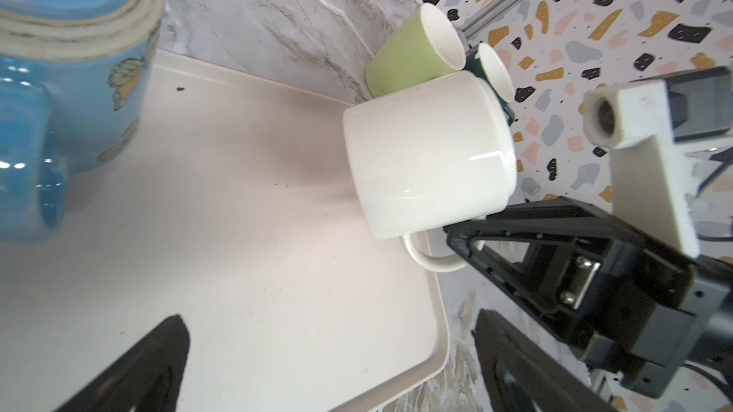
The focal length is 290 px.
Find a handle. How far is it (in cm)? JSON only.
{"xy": [12, 182], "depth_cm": 9.4}
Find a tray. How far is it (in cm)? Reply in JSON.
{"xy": [216, 227], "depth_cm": 21.2}
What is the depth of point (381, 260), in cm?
30.0
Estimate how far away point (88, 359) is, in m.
0.153
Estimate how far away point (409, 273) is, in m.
0.317
